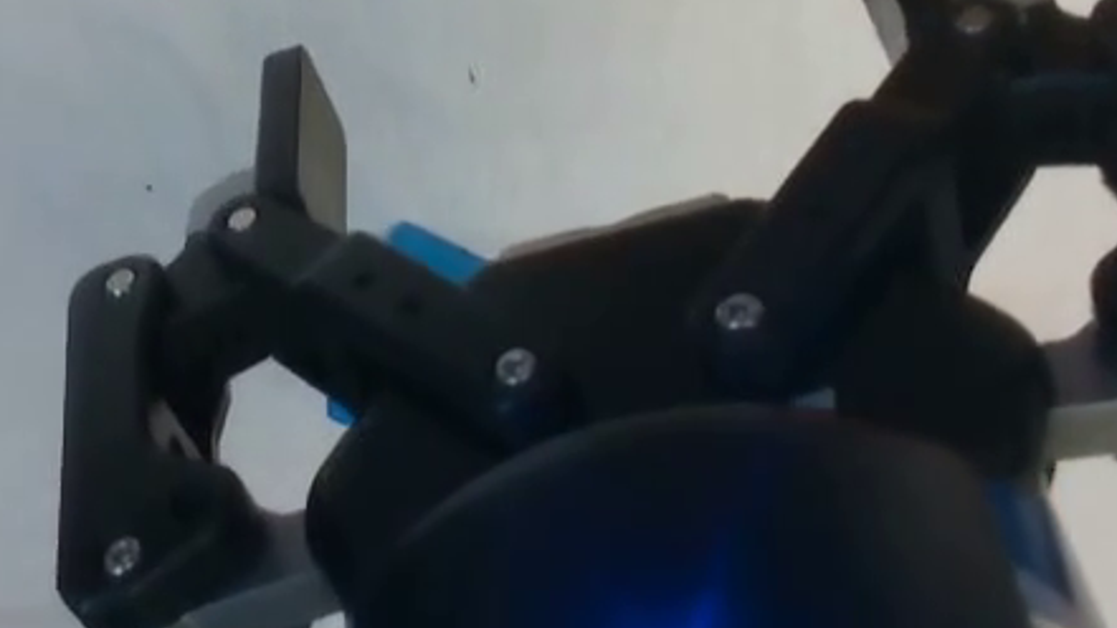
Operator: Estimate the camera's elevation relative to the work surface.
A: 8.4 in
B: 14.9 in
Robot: B
